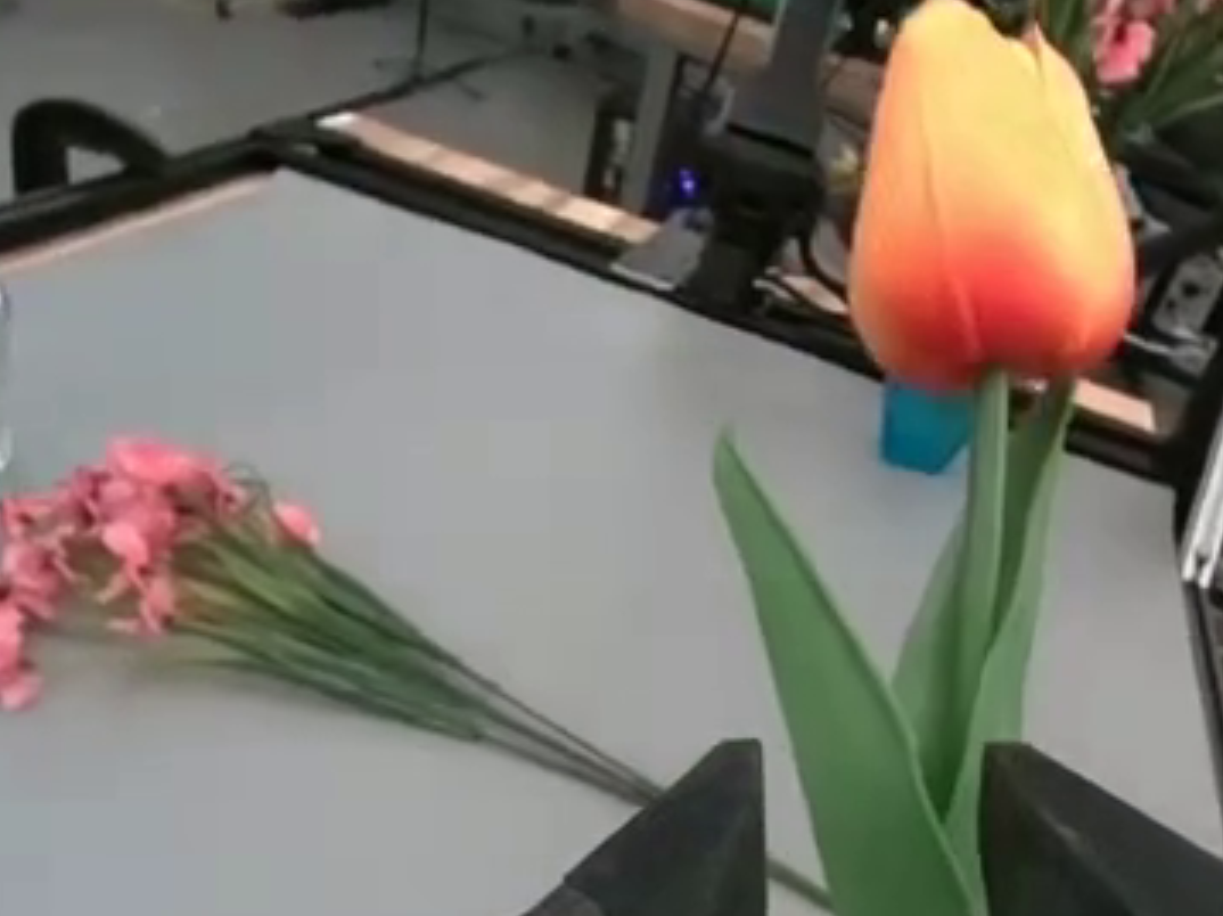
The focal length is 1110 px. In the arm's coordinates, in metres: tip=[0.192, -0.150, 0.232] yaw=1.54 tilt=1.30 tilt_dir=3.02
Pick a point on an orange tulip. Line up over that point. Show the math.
Orange tulip: pixel (988, 189)
Spot straight below the gripper: (844, 857)
Gap right in the image ≈ -0.001 m
Gap up in the image ≈ 0.045 m
Image right, in the arm's axes = (cos(yaw), sin(yaw)) = (cos(1.54), sin(1.54)) = (0.031, 1.000)
Image up, in the arm's axes = (-sin(yaw), cos(yaw)) = (-1.000, 0.031)
Move = gap right × image right + gap up × image up = -0.001 × (0.031, 1.000) + 0.045 × (-1.000, 0.031) = (-0.045, 0.000) m
Goal = tip + move = (0.192, -0.150) + (-0.045, 0.000) = (0.147, -0.150) m
Distance to move = √((-0.045)² + 0.000²) = 0.045 m
Lined up before moving (within 0.02 m)? 0.045 ≥ 0.02, so no
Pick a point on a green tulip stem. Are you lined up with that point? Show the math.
Green tulip stem: pixel (985, 630)
Spot straight below the gripper: (844, 857)
Gap right in the image ≈ 0.010 m
Gap up in the image ≈ 0.019 m
Image right, in the arm's axes = (cos(yaw), sin(yaw)) = (cos(1.54), sin(1.54)) = (0.031, 1.000)
Image up, in the arm's axes = (-sin(yaw), cos(yaw)) = (-1.000, 0.031)
Move = gap right × image right + gap up × image up = 0.010 × (0.031, 1.000) + 0.019 × (-1.000, 0.031) = (-0.019, 0.011) m
Goal = tip + move = (0.192, -0.150) + (-0.019, 0.011) = (0.173, -0.139) m
Distance to move = √((-0.019)² + 0.011²) = 0.022 m
Lined up (within 0.02 m)? 0.022 ≥ 0.02, so no
